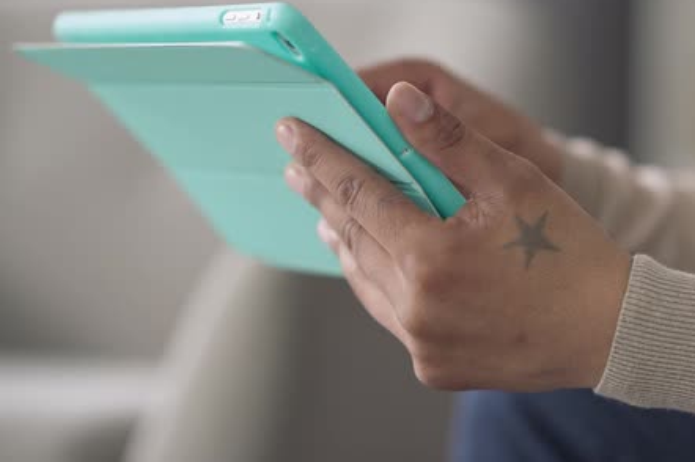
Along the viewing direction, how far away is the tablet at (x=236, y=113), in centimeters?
87.1

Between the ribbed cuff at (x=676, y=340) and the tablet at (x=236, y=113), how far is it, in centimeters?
25.9

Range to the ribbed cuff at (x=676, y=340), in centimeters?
76.4

